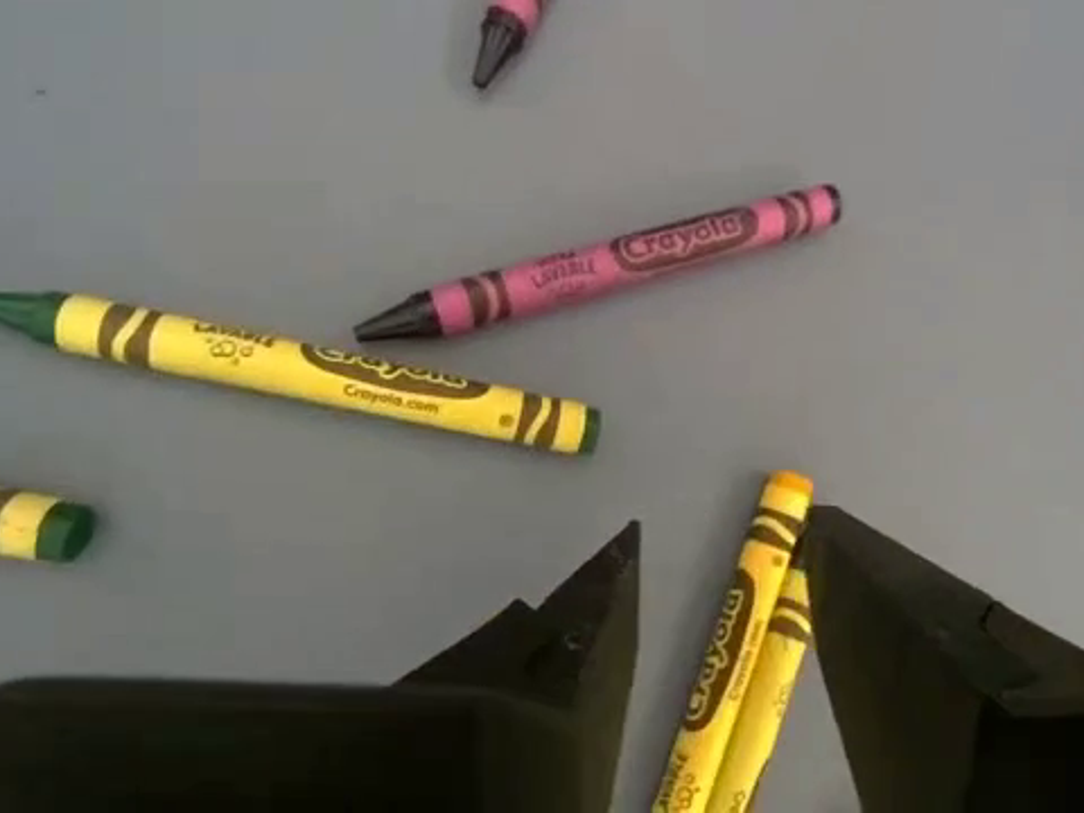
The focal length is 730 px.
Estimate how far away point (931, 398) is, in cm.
15.2
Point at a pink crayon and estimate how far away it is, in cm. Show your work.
Position in the image: (613, 258)
Edge pixels: (355, 334), (840, 206)
Apparent size = sqrt((840 - 355)**2 + (334 - 206)**2) = 502 px
Actual size ~ 9.2 cm
Depth = focal length * actual size / apparent size = 730 * 9.2 / 502 = 13.4 cm
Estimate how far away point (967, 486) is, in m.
0.153
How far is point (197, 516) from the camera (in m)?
0.111
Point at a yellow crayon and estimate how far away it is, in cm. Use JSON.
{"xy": [735, 656], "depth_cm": 12.7}
